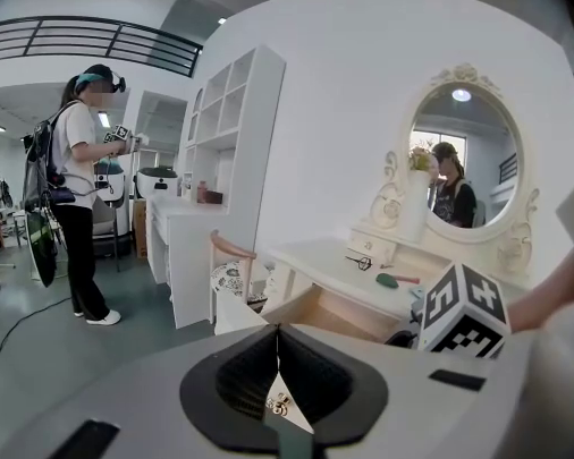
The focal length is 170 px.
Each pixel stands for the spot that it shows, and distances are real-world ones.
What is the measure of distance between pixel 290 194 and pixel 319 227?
0.269 m

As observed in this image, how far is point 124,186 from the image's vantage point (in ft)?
4.991

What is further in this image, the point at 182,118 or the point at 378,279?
the point at 182,118

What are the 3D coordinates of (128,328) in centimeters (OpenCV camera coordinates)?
(-103.2, 62.8, 74.5)

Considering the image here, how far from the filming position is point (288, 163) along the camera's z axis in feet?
3.284

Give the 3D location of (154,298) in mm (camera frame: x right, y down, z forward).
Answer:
(-1063, 543, 1085)

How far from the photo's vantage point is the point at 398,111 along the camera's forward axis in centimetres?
58.2

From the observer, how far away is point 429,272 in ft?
1.692

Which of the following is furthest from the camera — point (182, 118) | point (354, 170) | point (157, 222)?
point (182, 118)

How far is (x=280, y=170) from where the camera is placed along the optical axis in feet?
3.418

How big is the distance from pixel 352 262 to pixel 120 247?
238.0cm

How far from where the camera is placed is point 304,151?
0.923m

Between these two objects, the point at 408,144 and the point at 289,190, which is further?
the point at 289,190

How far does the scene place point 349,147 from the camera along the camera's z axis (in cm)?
75.1

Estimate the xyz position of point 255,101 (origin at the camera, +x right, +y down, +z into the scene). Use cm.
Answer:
(-17.9, -78.5, 91.1)

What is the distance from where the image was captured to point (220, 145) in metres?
1.290

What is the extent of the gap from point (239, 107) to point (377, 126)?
0.904 meters

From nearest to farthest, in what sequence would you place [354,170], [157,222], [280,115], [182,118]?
1. [354,170]
2. [157,222]
3. [280,115]
4. [182,118]

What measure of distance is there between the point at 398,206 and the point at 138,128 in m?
3.702

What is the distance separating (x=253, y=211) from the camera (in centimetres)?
113.1

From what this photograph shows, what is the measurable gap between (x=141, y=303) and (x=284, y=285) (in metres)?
1.292

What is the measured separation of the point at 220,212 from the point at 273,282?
2.211ft

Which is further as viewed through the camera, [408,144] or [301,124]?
[301,124]
